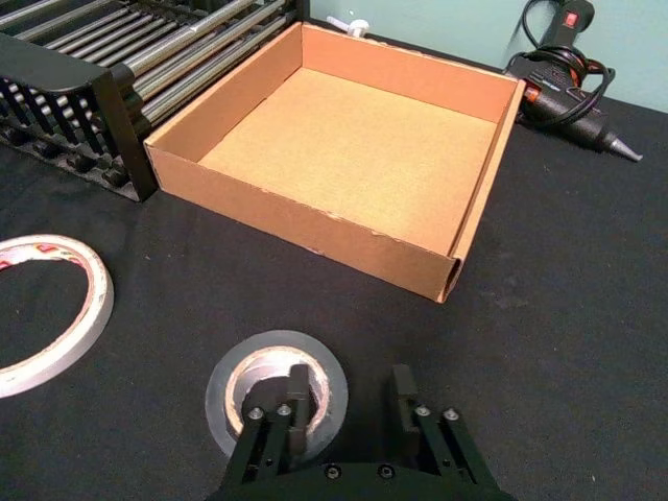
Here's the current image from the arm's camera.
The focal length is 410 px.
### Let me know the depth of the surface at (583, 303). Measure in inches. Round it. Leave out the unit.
9

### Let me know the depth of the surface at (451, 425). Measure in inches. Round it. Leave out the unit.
6

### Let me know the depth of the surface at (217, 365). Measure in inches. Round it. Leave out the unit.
7

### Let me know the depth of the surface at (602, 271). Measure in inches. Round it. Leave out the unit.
10

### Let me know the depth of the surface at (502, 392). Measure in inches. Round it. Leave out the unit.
8

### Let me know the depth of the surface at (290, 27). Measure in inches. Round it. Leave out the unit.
14

